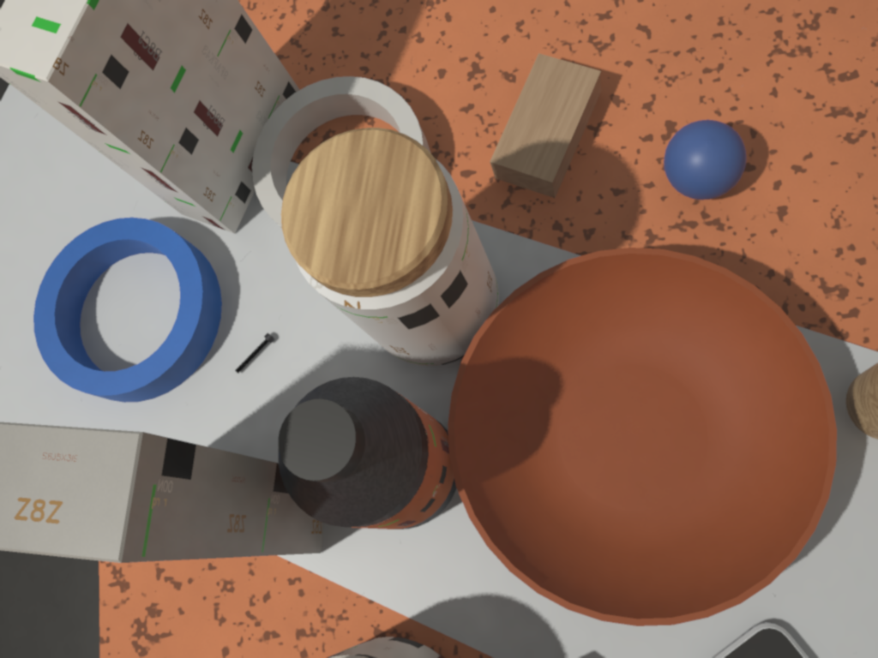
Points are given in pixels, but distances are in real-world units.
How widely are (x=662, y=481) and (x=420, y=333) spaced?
0.14m

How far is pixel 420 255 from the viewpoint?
12.28 inches

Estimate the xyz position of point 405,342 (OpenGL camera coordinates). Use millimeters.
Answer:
(-15, -6, -387)

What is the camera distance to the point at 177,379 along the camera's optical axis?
1.523 feet

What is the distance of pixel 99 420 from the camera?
477 mm

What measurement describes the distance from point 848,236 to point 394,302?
24.4 centimetres

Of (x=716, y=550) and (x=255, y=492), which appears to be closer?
(x=255, y=492)

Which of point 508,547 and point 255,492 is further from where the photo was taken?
point 508,547

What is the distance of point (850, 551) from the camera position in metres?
0.39

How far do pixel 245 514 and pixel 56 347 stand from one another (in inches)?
7.61

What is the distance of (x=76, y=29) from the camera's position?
1.081ft

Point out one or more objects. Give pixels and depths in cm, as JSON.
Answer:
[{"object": "bolt", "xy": [255, 352], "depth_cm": 46.4}, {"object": "block", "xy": [546, 125], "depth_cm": 44.5}]

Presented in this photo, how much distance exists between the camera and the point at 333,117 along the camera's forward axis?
49.3 cm

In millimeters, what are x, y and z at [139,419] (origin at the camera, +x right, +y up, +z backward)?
(-168, -51, -472)

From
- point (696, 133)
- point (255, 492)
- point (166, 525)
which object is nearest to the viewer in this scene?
point (166, 525)

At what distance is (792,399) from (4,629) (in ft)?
4.03

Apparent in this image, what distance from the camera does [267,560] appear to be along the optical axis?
0.44 meters

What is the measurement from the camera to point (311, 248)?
320 millimetres
